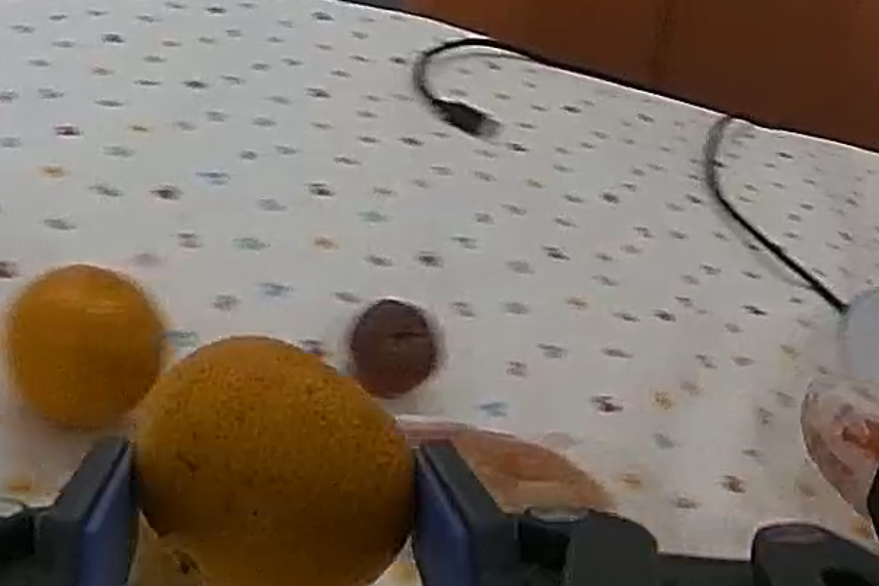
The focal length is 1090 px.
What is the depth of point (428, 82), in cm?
49.9
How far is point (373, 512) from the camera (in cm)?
13.6
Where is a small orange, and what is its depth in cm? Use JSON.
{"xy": [85, 329], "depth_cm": 23.4}
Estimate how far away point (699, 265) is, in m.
0.415
